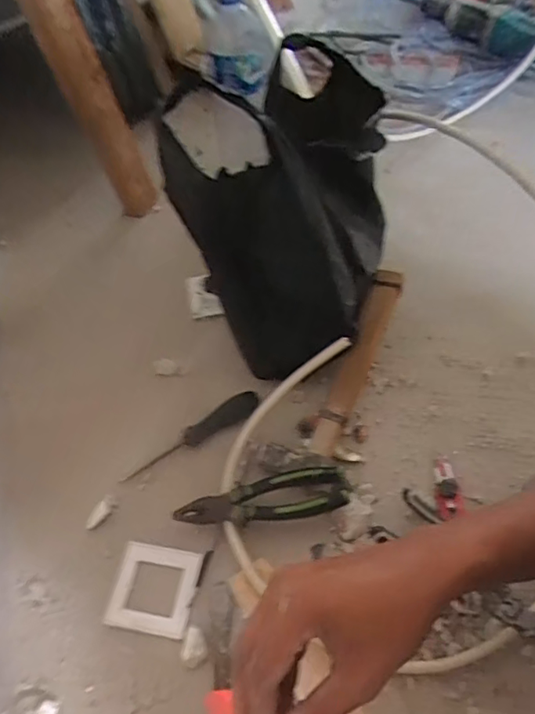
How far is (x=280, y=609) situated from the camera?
285 mm

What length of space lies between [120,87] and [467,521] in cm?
103.1

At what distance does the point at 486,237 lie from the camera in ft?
2.887

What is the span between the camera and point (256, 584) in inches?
21.80

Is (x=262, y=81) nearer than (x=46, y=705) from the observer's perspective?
No

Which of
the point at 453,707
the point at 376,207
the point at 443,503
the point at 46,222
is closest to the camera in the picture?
the point at 453,707

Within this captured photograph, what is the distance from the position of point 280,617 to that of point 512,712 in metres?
0.354

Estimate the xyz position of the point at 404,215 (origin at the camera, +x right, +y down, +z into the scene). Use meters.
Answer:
(0.216, -0.223, 0.845)

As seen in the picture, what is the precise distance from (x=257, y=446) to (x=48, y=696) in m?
0.330

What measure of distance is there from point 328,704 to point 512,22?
3.976 ft

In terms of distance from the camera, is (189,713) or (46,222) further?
(46,222)

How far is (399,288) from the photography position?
701mm

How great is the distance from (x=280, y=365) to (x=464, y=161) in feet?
1.849

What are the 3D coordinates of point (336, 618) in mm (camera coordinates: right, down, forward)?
(37, 141, 283)

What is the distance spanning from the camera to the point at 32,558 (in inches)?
23.20

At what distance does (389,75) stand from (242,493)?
3.047ft

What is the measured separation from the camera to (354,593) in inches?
11.36

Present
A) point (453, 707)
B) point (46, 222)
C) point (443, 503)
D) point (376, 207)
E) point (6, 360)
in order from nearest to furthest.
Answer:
point (453, 707) < point (443, 503) < point (376, 207) < point (6, 360) < point (46, 222)

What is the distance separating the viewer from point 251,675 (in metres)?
0.288

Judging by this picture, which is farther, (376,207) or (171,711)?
(376,207)

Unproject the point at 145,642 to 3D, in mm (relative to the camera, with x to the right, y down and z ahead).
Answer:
(-125, 291, 533)

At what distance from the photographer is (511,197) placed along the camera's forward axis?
81.4 centimetres

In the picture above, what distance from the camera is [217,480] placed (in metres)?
0.652
